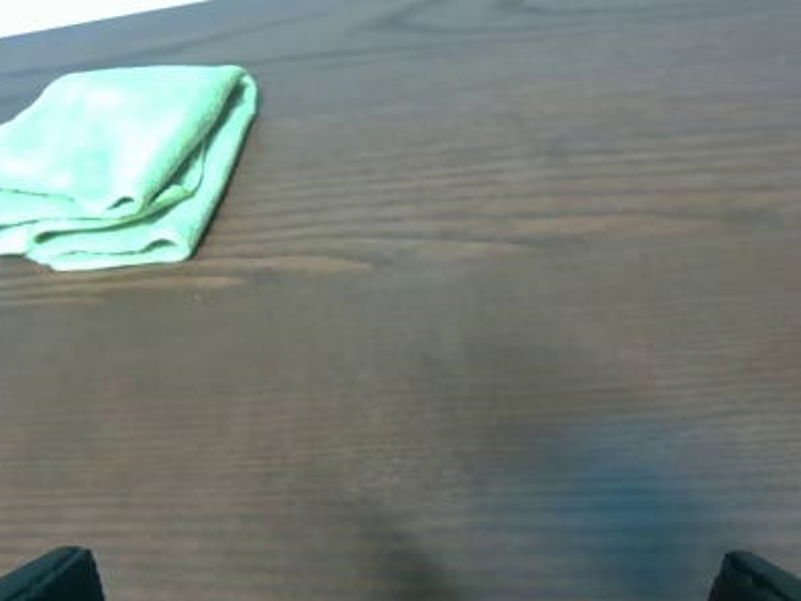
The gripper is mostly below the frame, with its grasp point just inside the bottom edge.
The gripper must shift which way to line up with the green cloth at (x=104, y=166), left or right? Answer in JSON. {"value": "left"}
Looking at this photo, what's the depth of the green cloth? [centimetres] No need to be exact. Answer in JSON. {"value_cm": 35}
